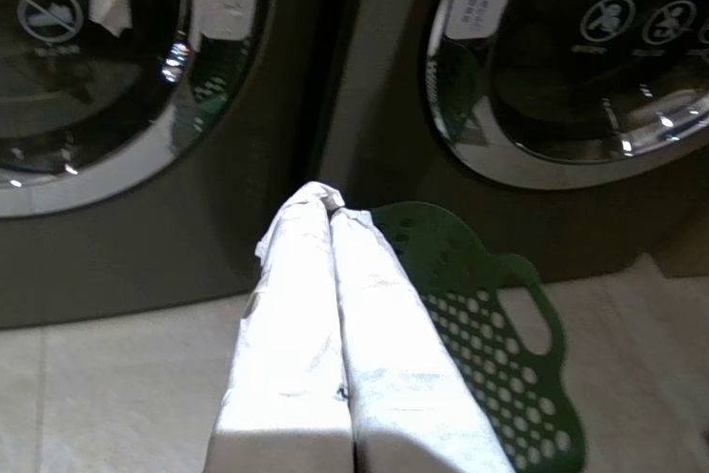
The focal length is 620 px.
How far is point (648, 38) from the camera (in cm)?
68.2
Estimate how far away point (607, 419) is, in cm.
100.9
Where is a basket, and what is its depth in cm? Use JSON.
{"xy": [499, 351], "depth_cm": 76.9}
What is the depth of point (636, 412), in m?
1.023
